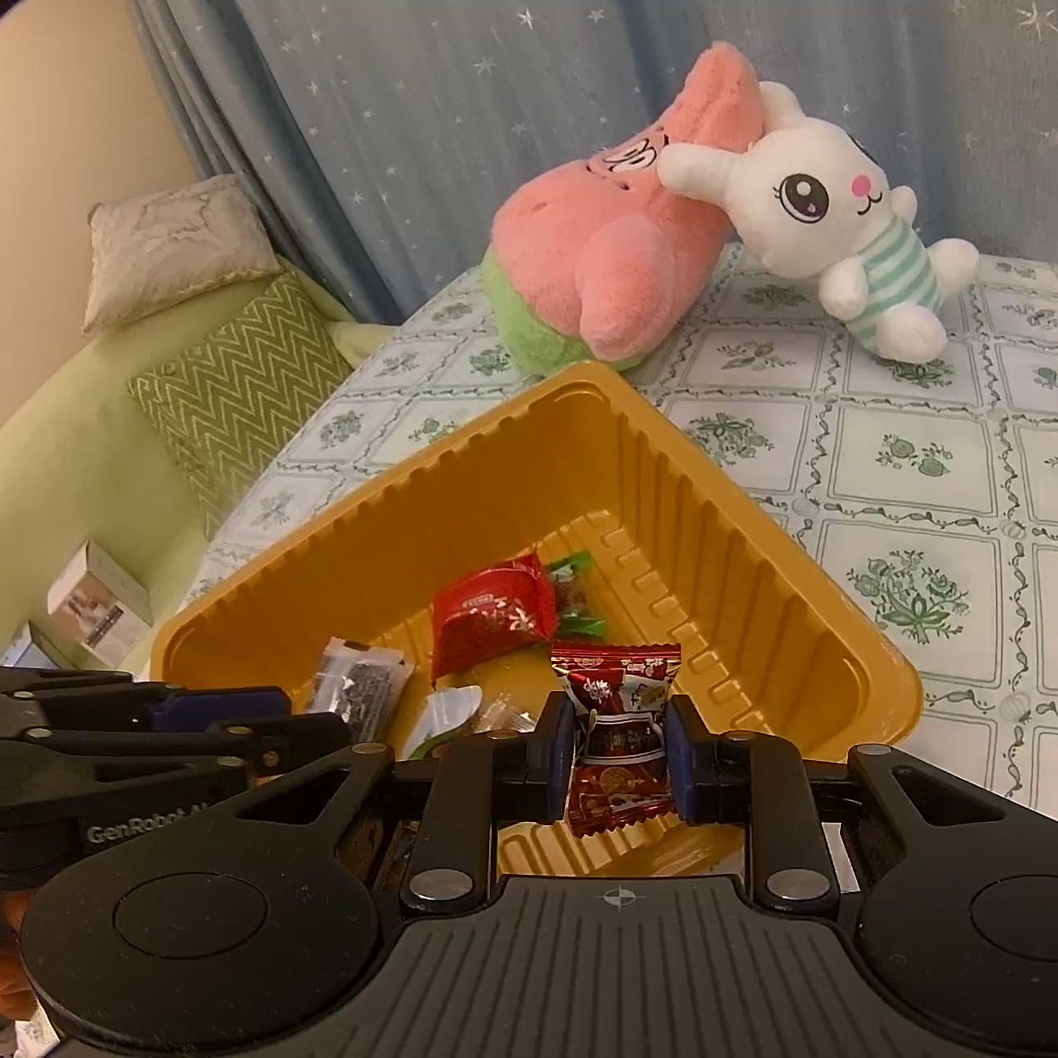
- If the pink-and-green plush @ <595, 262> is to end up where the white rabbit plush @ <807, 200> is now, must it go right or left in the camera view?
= right
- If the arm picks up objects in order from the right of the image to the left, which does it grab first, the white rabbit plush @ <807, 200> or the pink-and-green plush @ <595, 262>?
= the white rabbit plush
